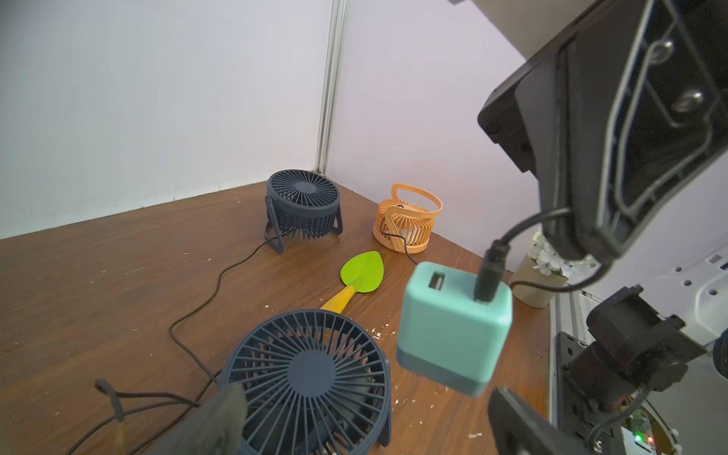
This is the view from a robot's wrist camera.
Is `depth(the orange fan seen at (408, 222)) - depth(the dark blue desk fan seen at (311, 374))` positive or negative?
positive
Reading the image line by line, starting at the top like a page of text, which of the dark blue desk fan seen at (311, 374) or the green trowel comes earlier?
the green trowel
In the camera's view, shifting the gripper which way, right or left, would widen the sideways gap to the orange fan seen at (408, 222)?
left
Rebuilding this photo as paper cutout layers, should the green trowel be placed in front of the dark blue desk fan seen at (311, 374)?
no
